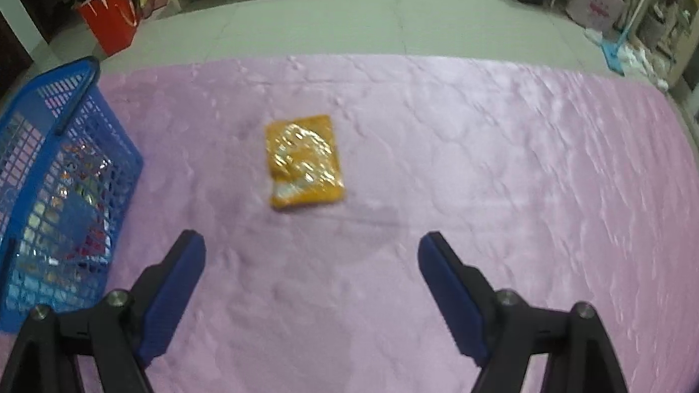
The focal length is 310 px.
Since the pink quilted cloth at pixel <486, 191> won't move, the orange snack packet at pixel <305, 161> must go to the right in the image to meet it.
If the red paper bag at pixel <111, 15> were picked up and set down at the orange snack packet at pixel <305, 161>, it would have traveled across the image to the right.
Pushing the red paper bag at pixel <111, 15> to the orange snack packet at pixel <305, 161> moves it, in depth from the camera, closer
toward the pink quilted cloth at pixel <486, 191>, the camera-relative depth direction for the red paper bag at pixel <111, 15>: closer
